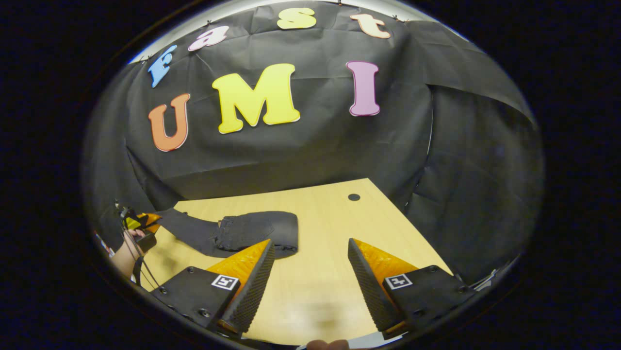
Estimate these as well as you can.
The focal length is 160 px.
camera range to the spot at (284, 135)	597 mm
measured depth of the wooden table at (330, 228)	507 mm
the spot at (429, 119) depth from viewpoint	585 mm
